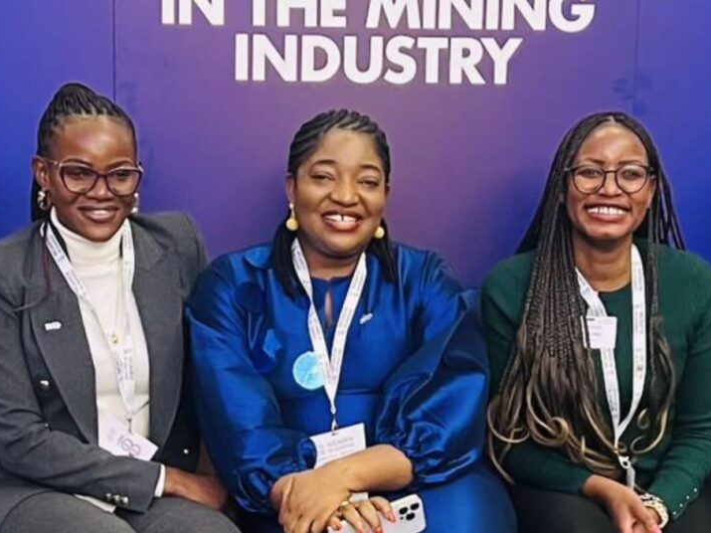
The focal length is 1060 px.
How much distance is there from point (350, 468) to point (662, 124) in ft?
5.19

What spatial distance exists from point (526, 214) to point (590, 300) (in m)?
0.63

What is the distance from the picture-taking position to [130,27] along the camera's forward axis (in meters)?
3.27

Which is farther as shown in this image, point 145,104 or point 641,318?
point 145,104

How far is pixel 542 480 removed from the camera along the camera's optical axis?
2751 mm

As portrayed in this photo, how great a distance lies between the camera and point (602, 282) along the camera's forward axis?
2871 mm

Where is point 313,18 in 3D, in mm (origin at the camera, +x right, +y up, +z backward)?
(-129, 765, -3261)

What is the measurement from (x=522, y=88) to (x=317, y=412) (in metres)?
1.26

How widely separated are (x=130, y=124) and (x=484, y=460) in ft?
4.26

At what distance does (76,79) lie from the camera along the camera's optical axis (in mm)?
3289

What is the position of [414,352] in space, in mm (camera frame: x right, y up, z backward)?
(155, -227, -2788)

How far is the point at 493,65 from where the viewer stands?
3296 millimetres

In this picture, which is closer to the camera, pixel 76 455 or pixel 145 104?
pixel 76 455

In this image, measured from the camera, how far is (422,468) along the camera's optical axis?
8.45ft

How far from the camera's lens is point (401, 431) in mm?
2618

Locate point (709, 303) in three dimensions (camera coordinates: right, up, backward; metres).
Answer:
(0.94, -0.10, -2.81)

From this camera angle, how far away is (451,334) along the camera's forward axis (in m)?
2.74

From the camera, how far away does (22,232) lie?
269 centimetres

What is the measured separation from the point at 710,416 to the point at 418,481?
0.82m

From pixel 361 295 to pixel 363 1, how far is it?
39.5 inches

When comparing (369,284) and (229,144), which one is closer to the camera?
(369,284)
